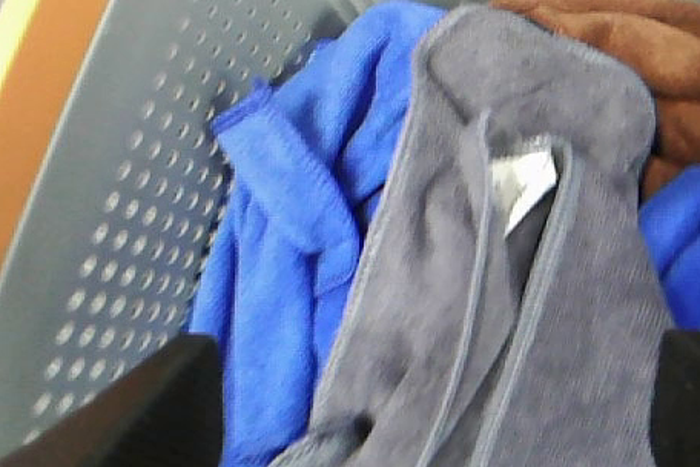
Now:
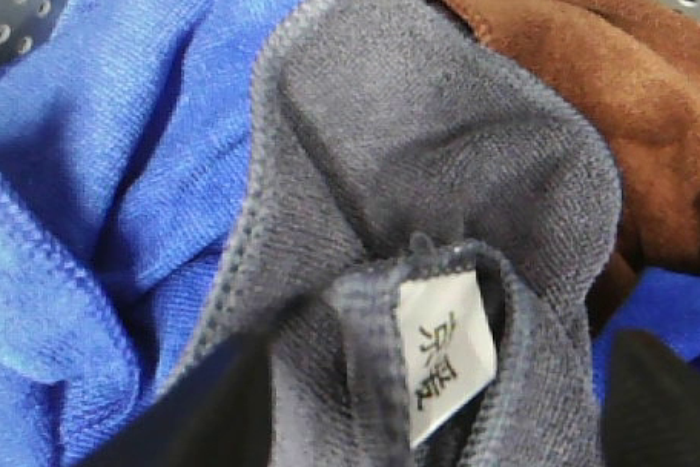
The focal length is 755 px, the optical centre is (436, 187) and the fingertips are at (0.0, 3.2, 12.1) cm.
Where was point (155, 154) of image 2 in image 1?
[363, 122]
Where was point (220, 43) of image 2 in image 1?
[396, 57]
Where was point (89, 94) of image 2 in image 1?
[326, 87]
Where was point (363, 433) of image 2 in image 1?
[479, 233]
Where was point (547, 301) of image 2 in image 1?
[599, 167]
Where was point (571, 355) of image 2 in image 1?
[614, 193]
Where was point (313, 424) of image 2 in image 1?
[454, 238]
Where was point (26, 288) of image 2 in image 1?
[298, 182]
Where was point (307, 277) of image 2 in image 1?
[445, 158]
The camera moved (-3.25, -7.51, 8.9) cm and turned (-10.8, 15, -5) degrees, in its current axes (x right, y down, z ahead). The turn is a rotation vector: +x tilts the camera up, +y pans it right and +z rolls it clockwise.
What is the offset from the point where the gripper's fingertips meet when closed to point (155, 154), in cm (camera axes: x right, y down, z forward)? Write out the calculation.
Same point in image 1: (363, 122)
Lens distortion: small
Without the rotation = (363, 122) rotated by (10.8, -15, 5) degrees = (160, -51)
Disparity in y = -51 - 154 = -205 px
Pixels from centre = -51 - 187 = -238 px
Depth = (focal length * move down - pixels from centre * move ahead) / disparity = (755 * (-7.51) - (-238) * 8.9) / (-205) = (-5670.05 - (-2118.2)) / (-205) = -3551.85 / (-205) = 17.3 cm
Right of the camera = (x - centre x) * depth / focal length = (155 - 436) * 17.3 / 755 = -6.4 cm
Down from the camera = (y - centre y) * depth / focal length = (154 - 187) * 17.3 / 755 = -0.8 cm
From the fingertips = (right, down, depth) - fingertips = (-6.4, -0.8, 17.3) - (0.0, 3.2, 12.1) = (-6.4, -4.0, 5.2) cm
Is that point where the fingertips would close? no
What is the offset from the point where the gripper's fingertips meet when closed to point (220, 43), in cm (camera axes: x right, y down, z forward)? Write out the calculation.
Same point in image 1: (396, 57)
Lens distortion: small
Without the rotation = (396, 57) rotated by (10.8, -15, 5) degrees = (202, -120)
Disparity in y = -120 - 43 = -163 px
Pixels from centre = -120 - 187 = -307 px
Depth = (focal length * move down - pixels from centre * move ahead) / disparity = (755 * (-7.51) - (-307) * 8.9) / (-163) = (-5670.05 - (-2732.3)) / (-163) = -2937.75 / (-163) = 18.0 cm
Right of the camera = (x - centre x) * depth / focal length = (220 - 436) * 18.0 / 755 = -5.1 cm
Down from the camera = (y - centre y) * depth / focal length = (43 - 187) * 18.0 / 755 = -3.4 cm
From the fingertips = (right, down, depth) - fingertips = (-5.1, -3.4, 18.0) - (0.0, 3.2, 12.1) = (-5.1, -6.6, 5.9) cm
Is that point where the fingertips would close? no
